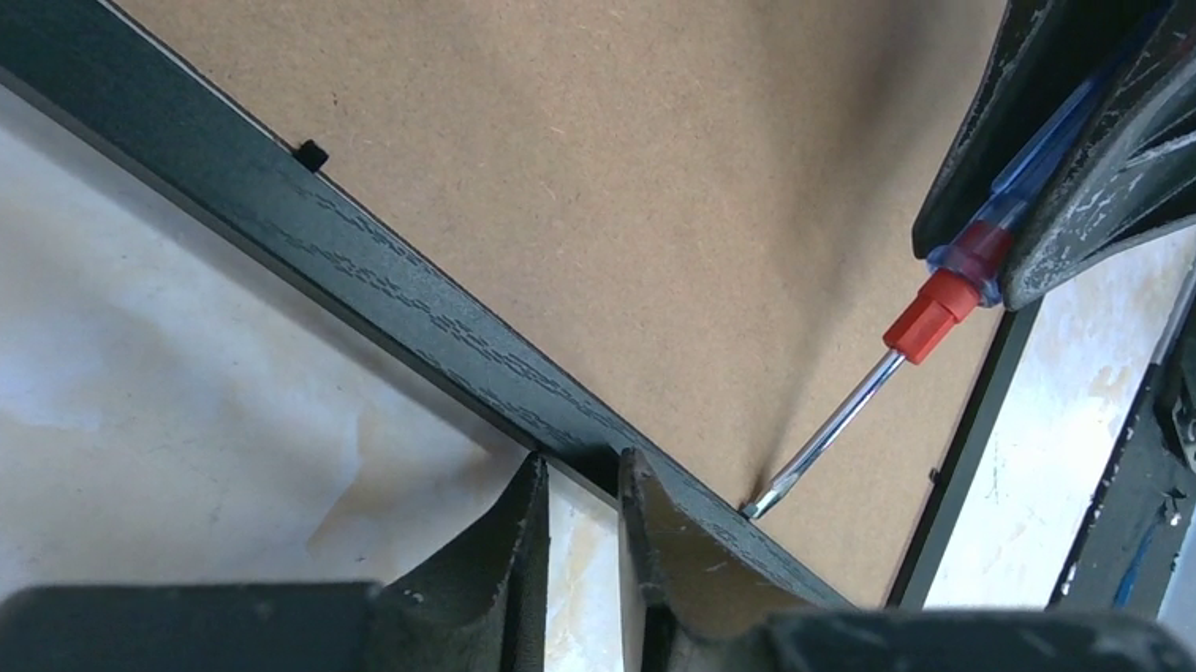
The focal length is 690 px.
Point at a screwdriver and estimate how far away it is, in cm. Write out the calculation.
Pixel: (957, 288)
Edges: (934, 250), (996, 304)
Apparent size = sqrt((996 - 934)**2 + (304 - 250)**2) = 82 px
Real size ~ 2.0 cm
Depth = focal length * real size / apparent size = 690 * 2.0 / 82 = 16.8 cm
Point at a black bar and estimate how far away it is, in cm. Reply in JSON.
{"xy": [59, 48], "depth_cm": 9.6}
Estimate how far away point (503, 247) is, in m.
0.139
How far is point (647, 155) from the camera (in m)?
0.158
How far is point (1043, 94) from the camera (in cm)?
16.5
